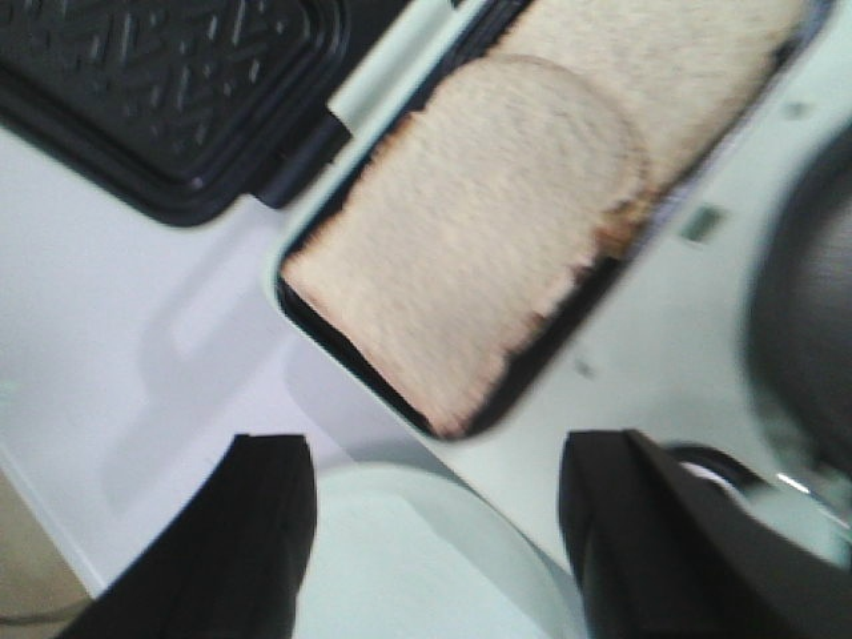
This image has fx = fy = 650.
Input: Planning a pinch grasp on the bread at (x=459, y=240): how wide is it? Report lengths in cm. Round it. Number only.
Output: 14
